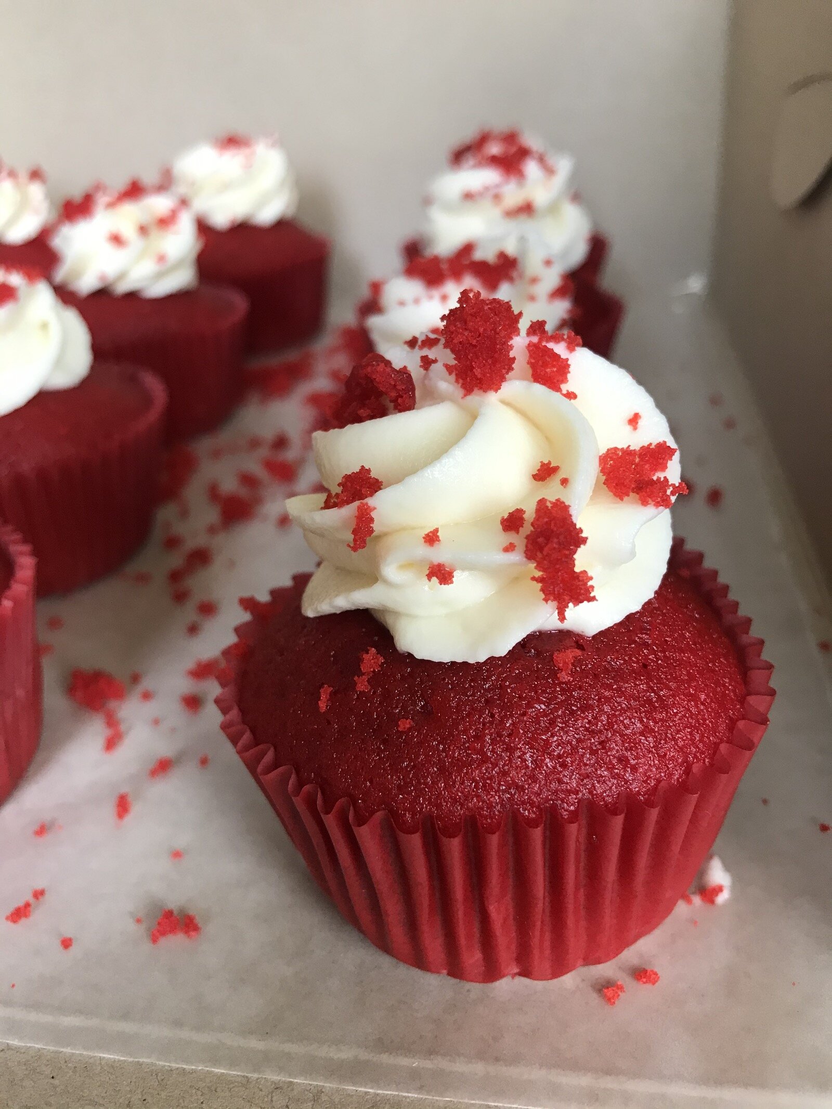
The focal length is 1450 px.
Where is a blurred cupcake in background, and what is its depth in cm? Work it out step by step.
Position in the image: (153, 298)
Endpoints: (87, 194), (226, 414)
Size in pixels = √((226 - 87)² + (414 - 194)²) = 260 px
Physical size ≈ 6.1 cm
Depth = focal length × physical size / size in pixels = 1450 × 6.1 / 260 = 34.0 cm
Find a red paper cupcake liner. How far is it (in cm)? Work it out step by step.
Position in the image: (518, 860)
Endpoints: (319, 882), (727, 806)
Size in pixels = √((727 - 319)² + (882 - 806)²) = 415 px
Physical size ≈ 5.6 cm
Depth = focal length × physical size / size in pixels = 1450 × 5.6 / 415 = 19.6 cm
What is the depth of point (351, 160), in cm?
43.2
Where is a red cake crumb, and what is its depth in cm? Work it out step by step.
Position in the image: (557, 556)
Endpoints: (544, 497), (564, 617)
Size in pixels = √((564 - 544)² + (617 - 497)²) = 122 px
Physical size ≈ 1.5 cm
Depth = focal length × physical size / size in pixels = 1450 × 1.5 / 122 = 17.8 cm
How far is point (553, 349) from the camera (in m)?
0.194
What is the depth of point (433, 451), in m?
0.190
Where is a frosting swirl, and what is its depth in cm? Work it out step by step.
Position in the image: (491, 490)
Endpoints: (317, 553), (667, 427)
Size in pixels = √((667 - 317)² + (553 - 427)²) = 372 px
Physical size ≈ 4.8 cm
Depth = focal length × physical size / size in pixels = 1450 × 4.8 / 372 = 18.7 cm
